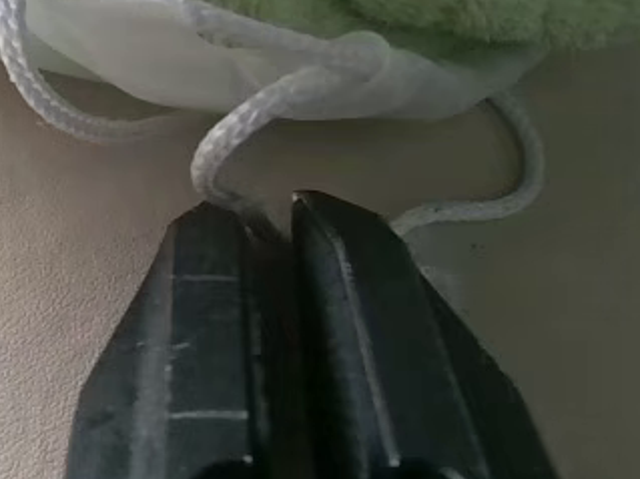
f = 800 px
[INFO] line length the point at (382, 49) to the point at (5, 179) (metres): 0.05
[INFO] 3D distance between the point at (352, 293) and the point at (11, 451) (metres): 0.04
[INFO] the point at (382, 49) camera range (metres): 0.09
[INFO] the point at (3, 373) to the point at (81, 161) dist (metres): 0.03
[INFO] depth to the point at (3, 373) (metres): 0.09
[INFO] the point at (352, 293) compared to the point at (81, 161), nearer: point at (352, 293)
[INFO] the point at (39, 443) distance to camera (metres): 0.09
